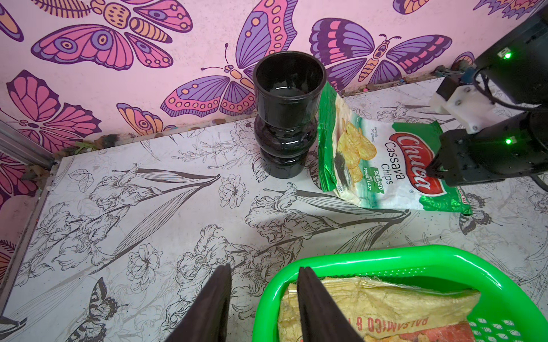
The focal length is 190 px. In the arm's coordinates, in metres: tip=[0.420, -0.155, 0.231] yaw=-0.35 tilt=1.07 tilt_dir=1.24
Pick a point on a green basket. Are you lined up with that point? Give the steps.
Green basket: pixel (469, 272)
Where the gripper would land, going straight down: (270, 292)
Gap right in the image ≈ 0.205 m
Gap up in the image ≈ 0.015 m
Image right, in the arm's axes = (cos(yaw), sin(yaw)) = (cos(-0.35), sin(-0.35)) = (0.939, -0.343)
Image up, in the arm's axes = (-sin(yaw), cos(yaw)) = (0.343, 0.939)
Move = gap right · image right + gap up · image up = 0.205 · (0.939, -0.343) + 0.015 · (0.343, 0.939) = (0.198, -0.056) m
Goal = tip + move = (0.420, -0.155) + (0.198, -0.056) = (0.618, -0.211) m
Distance to move = √(0.198² + (-0.056)²) = 0.206 m
Lined up (within 0.02 m)? 0.206 ≥ 0.02, so no
